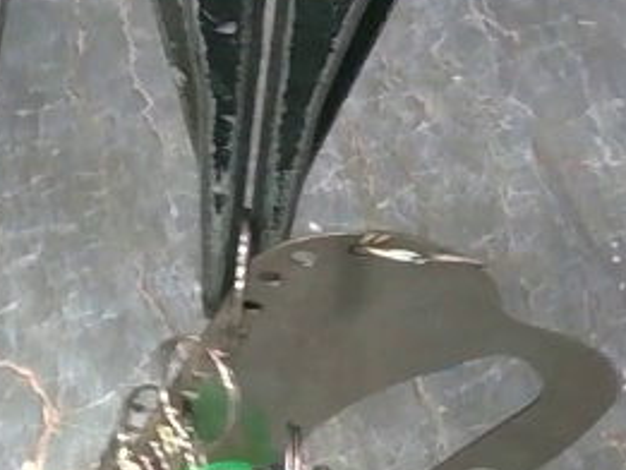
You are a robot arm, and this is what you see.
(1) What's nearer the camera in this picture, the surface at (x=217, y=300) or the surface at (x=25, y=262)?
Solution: surface at (x=217, y=300)
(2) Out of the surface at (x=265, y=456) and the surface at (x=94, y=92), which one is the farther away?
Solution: surface at (x=94, y=92)
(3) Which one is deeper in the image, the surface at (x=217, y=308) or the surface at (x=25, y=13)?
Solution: surface at (x=25, y=13)
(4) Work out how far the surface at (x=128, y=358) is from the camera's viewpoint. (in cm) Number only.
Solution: 43.8
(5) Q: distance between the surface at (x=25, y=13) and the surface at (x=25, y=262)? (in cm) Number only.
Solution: 15.5
